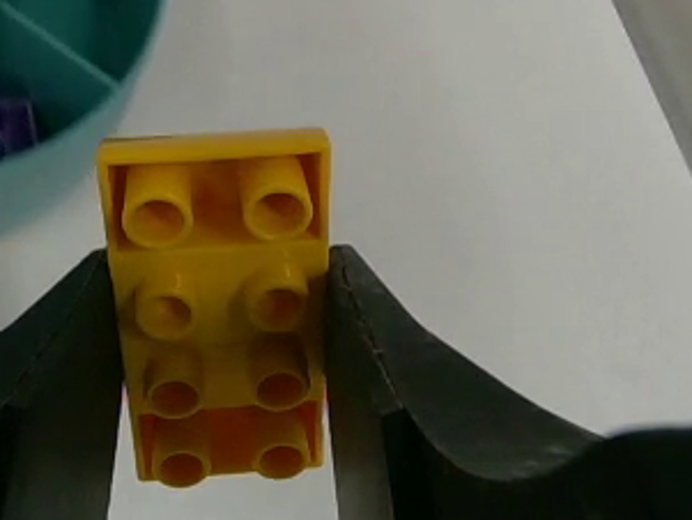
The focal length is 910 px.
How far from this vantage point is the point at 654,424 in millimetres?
406

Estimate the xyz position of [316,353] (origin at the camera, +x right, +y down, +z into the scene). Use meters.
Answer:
(-0.005, 0.014, 0.144)

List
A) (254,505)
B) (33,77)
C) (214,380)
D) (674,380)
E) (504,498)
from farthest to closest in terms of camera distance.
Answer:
(674,380)
(254,505)
(33,77)
(214,380)
(504,498)

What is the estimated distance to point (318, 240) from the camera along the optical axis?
132 mm

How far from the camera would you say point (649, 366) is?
41.3cm

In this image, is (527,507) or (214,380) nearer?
(527,507)

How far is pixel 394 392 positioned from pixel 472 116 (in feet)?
1.11

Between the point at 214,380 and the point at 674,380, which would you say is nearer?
the point at 214,380

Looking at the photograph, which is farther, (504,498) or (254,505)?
(254,505)

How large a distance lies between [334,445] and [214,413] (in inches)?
0.98

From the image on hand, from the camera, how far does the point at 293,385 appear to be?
0.14 meters

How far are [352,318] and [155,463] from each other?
53 mm

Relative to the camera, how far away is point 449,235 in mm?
393

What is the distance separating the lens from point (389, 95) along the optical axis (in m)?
0.40

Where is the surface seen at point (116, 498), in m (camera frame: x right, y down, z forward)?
(-0.078, 0.080, 0.313)

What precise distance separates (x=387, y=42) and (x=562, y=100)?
92 millimetres

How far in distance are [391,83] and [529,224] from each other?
0.09 metres

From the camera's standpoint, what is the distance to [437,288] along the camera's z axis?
384mm

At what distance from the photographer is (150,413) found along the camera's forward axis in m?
0.14

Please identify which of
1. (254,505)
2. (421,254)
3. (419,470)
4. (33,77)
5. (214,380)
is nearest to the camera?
(419,470)

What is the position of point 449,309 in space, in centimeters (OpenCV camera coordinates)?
(4.2, 1.9, 38.3)

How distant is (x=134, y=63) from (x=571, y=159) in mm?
244

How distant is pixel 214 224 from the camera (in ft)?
0.42
